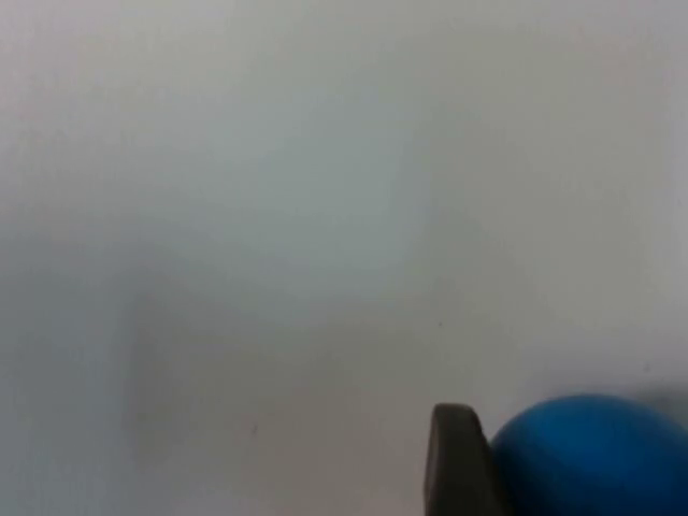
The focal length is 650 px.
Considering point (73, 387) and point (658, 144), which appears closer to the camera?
point (658, 144)

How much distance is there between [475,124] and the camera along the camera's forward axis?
138mm

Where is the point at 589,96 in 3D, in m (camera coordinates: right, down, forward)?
(0.050, -0.037, 0.135)

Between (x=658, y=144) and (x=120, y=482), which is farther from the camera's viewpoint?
(x=120, y=482)

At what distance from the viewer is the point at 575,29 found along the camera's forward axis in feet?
0.44

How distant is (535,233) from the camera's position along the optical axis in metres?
0.14

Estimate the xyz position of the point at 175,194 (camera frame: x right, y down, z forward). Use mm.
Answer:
(-38, -19, 148)

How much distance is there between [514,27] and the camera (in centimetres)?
13.6

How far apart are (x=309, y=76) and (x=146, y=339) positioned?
70 mm

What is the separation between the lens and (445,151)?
140 millimetres

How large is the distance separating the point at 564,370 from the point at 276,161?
0.252 ft

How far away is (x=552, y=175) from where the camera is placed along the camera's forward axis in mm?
138

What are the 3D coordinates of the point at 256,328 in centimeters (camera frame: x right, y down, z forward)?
(-2.0, 1.2, 14.8)

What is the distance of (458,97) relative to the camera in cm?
13.8

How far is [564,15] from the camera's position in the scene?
13.4 cm

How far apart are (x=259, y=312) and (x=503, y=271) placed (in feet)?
0.18

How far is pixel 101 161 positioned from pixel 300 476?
8.5 centimetres

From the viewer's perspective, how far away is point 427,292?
0.469 ft

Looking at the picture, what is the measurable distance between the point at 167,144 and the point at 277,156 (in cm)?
2.5
